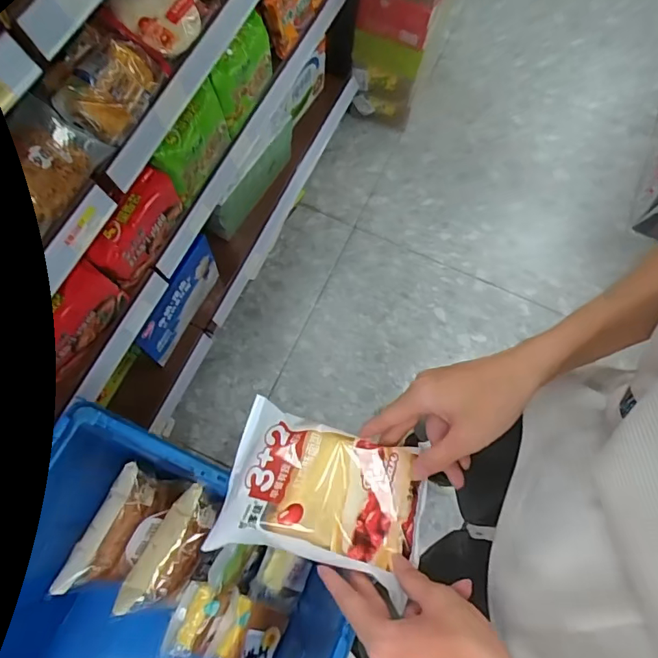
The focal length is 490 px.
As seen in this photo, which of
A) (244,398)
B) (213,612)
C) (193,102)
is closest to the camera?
(213,612)

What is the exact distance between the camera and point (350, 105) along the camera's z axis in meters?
1.519

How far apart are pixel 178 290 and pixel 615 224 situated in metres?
1.307

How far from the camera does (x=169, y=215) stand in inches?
34.51

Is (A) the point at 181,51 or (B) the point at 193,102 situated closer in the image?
(A) the point at 181,51

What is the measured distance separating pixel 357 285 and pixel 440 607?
113.4cm

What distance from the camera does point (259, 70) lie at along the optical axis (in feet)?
3.197

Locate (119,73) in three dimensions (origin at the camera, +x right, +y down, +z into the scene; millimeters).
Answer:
(-282, -343, 658)

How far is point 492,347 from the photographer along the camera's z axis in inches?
53.63

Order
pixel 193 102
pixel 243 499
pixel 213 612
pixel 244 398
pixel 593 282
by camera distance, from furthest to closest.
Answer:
pixel 593 282, pixel 244 398, pixel 193 102, pixel 213 612, pixel 243 499

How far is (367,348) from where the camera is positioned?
1.355 m

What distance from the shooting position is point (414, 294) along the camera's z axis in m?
1.416

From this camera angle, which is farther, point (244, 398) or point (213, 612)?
point (244, 398)

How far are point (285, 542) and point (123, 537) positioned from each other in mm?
408

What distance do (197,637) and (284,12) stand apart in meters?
1.162

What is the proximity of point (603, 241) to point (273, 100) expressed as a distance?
1.077m

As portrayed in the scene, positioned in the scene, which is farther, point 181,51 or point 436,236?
point 436,236

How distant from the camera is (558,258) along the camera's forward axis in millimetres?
1493

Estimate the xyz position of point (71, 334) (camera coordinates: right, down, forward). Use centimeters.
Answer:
(-41.3, 0.9, 78.6)

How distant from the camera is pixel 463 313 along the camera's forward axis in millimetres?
1402

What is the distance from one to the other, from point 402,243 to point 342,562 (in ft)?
3.915

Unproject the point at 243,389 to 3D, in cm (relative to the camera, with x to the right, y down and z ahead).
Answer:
(-23.0, 16.0, 130.9)

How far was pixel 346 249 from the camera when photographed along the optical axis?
4.739 feet
